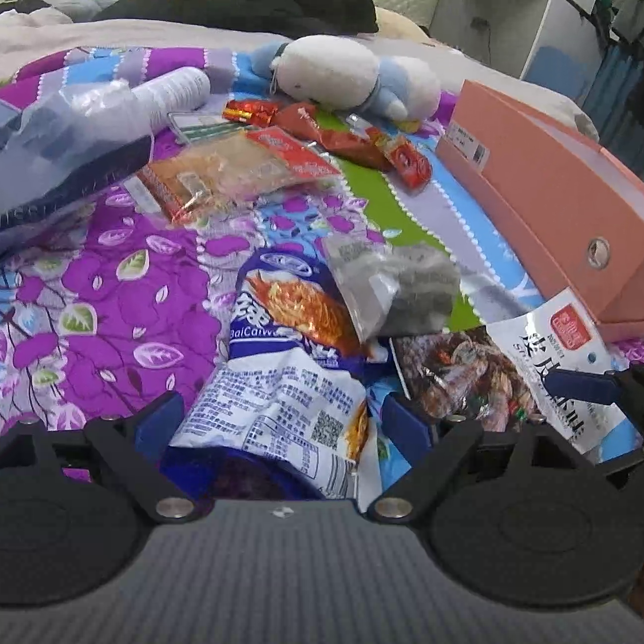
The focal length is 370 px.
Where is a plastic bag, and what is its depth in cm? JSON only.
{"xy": [400, 289], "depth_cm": 17.6}
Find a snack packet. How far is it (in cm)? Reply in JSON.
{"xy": [488, 372], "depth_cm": 18.6}
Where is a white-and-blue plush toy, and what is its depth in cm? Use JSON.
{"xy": [334, 72], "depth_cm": 37.0}
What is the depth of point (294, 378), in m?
0.135
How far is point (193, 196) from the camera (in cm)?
24.9
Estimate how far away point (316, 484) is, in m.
0.113
